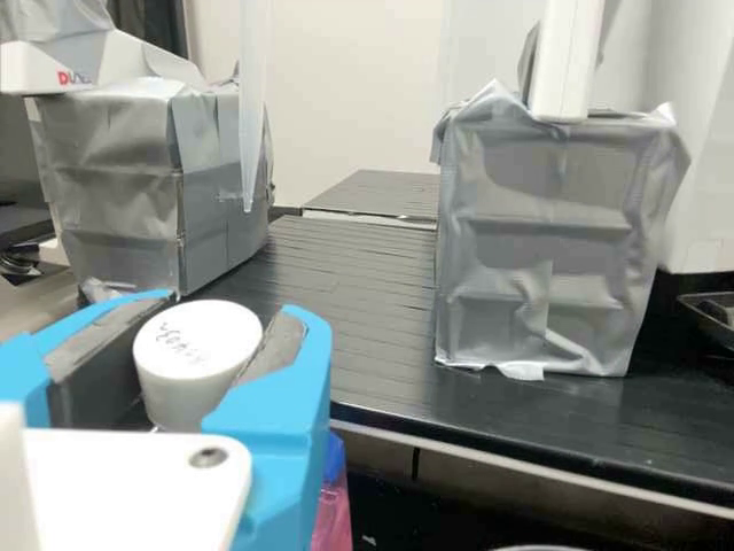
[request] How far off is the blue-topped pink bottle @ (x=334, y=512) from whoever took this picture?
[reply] 19.7 cm.
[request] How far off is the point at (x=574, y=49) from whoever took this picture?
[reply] 18.3 cm.
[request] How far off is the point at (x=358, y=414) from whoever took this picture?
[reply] 20.3 cm.
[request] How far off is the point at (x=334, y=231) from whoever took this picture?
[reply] 43.0 cm.
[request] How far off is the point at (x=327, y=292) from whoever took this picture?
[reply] 31.0 cm.
